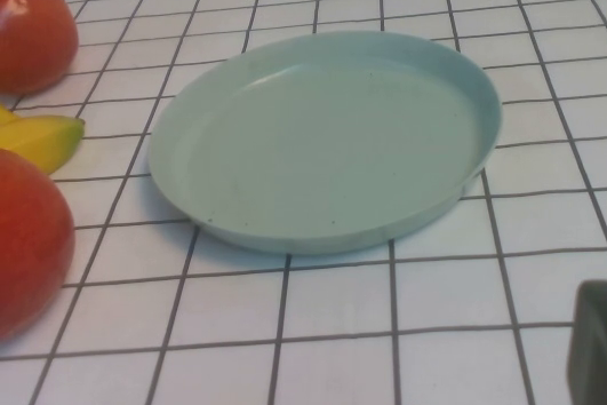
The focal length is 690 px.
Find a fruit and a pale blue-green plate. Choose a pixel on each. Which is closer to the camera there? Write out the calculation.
Fruit: pixel (39, 37), depth ≈ 43.2 cm
Pale blue-green plate: pixel (332, 142), depth ≈ 37.9 cm
Depths: 37.9 < 43.2
Closer to the camera: pale blue-green plate
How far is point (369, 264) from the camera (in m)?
0.311
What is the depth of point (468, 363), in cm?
26.8
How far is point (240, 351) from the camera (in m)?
0.281
